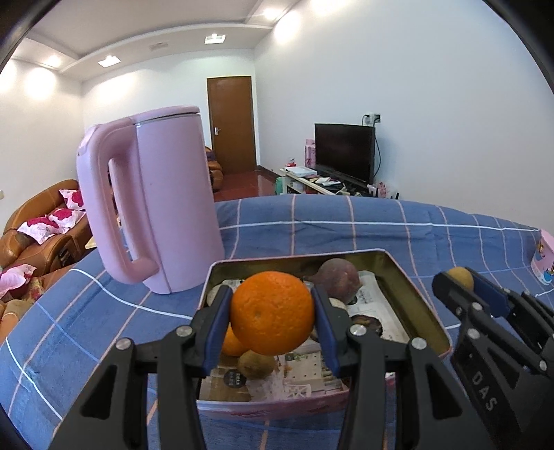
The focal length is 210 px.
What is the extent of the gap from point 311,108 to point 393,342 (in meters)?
2.54

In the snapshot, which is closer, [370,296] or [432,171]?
[370,296]

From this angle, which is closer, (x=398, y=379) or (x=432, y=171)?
(x=398, y=379)

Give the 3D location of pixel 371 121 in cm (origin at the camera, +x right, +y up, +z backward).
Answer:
(78.4, 90.2, -133.9)

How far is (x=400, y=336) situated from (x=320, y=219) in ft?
0.65

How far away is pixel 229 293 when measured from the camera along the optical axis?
0.11 m

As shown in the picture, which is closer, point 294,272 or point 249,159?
point 294,272

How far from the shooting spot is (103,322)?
0.18m

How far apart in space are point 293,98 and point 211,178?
164.7 cm

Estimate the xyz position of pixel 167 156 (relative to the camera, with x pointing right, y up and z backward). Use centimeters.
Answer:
(-10.3, 7.9, -18.2)

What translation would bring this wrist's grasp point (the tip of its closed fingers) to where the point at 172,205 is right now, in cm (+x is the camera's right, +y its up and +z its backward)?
(-10.3, 6.8, -7.4)

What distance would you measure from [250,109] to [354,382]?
14.573 ft

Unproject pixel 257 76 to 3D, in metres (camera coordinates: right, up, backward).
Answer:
(-0.260, 3.129, -3.256)

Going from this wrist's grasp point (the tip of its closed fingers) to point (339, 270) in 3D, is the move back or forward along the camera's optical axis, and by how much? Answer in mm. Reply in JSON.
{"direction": "forward", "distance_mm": 64}

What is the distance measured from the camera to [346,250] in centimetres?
28.5

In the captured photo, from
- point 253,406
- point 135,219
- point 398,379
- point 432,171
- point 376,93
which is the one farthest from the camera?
point 376,93

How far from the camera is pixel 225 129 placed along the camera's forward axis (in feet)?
12.02

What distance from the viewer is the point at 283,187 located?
243.4cm

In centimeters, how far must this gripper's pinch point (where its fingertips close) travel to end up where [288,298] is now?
3.6

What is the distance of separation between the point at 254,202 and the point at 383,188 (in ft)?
4.37

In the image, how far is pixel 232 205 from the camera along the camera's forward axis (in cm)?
35.0

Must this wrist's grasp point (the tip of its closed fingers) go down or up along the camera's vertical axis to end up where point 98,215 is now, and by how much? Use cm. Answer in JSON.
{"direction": "up", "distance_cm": 5.2}

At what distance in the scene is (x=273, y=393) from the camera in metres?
0.14

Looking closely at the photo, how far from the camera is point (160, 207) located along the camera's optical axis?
197 mm

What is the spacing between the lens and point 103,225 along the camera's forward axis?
13.6 centimetres

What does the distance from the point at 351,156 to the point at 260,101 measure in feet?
9.28

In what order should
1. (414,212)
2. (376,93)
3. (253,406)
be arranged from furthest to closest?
(376,93), (414,212), (253,406)
